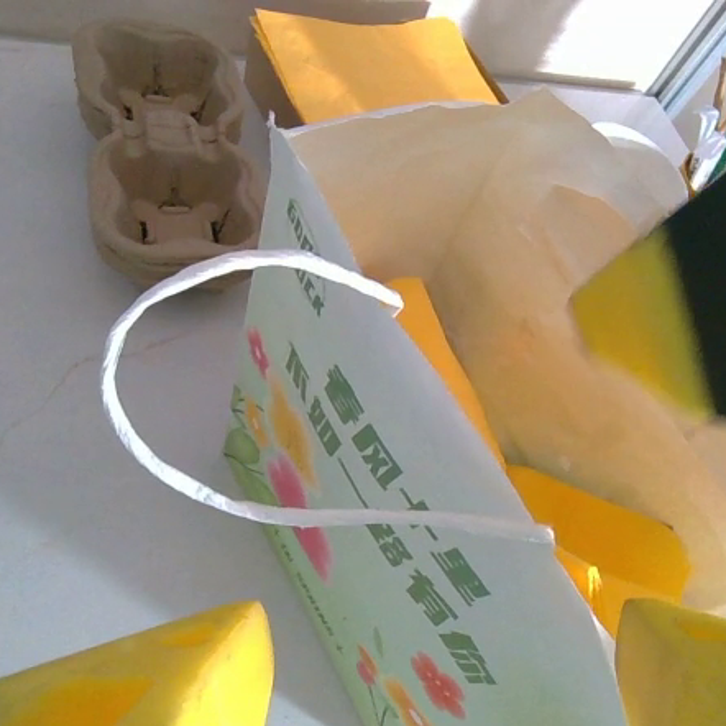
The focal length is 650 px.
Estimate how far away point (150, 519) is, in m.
0.37
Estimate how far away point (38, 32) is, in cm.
52.2
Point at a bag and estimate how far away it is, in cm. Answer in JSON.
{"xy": [467, 647], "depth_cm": 21.0}
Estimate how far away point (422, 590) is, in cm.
22.0
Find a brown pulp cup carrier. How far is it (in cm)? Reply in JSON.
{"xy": [174, 189], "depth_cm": 43.7}
